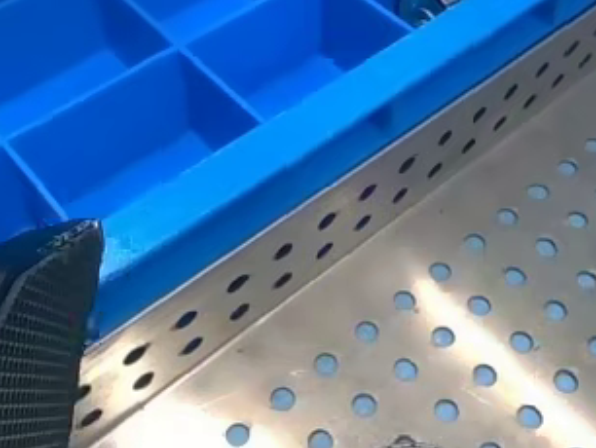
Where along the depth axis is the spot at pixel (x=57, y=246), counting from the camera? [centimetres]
9.0 cm
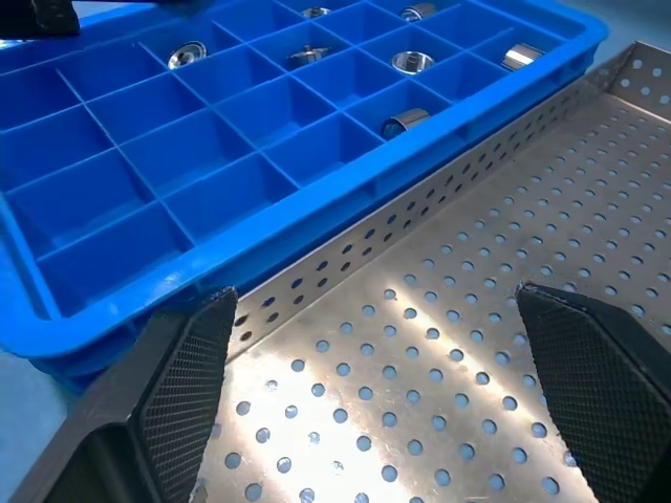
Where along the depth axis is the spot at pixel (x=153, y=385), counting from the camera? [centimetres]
6.2 cm
